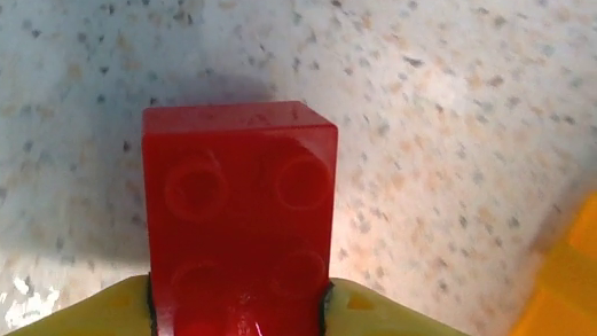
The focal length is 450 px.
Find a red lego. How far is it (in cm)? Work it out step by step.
Pixel: (238, 177)
Endpoints: (151, 260), (328, 260)
Span in the image = 328 - 151 = 177 px
Actual span ≈ 3.1 cm
Depth = focal length * actual span / span in the image = 450 * 3.1 / 177 = 7.9 cm
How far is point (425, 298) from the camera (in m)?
0.126
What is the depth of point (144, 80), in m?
0.092
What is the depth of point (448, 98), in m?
0.108
